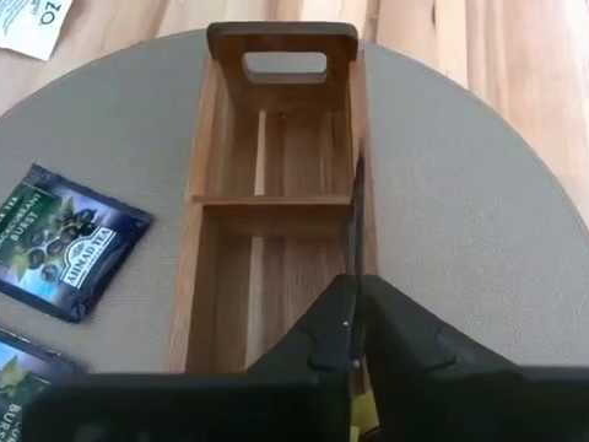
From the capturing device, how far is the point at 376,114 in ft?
0.78

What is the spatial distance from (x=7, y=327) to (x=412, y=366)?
0.691 ft

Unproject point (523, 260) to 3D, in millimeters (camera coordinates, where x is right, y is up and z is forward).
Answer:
(119, -21, 198)

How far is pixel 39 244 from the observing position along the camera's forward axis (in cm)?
21.1

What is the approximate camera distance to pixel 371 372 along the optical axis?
0.09m

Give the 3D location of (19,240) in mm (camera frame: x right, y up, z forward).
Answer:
(-141, -10, 214)

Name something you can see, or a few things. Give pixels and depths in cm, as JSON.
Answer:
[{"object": "long wooden tray", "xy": [281, 34], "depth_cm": 18.1}, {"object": "round grey mat", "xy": [486, 246], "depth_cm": 20.2}]

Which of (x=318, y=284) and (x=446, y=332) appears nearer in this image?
(x=446, y=332)

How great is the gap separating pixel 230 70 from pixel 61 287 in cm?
13.4

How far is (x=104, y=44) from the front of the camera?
270 mm

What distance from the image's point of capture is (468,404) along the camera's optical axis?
0.151 feet

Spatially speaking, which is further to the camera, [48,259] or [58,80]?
[58,80]

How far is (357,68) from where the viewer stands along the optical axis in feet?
0.62

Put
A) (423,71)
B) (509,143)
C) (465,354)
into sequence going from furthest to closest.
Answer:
(423,71), (509,143), (465,354)

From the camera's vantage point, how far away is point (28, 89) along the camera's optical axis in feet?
0.85

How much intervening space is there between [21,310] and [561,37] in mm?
359

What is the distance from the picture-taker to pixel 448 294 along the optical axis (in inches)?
7.66

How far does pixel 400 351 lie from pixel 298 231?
0.12 meters
